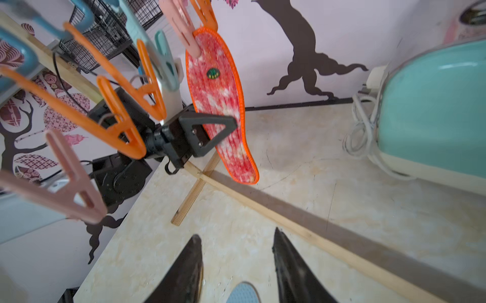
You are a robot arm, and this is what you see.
Operator: Given the wrist camera frame, should the end effector be moved up or down to point directly at the pink clothespin near 188,39?
A. down B. up
Robot: B
Operator: How far must the jaws travel forward to reach the level of the pink clothespin near 188,39?
A. 276mm B. 151mm
Robot: B
Operator: What's the sideways correction so the jaws line up with the pink clothespin near 188,39?
A. left by 55mm B. right by 55mm
Robot: A
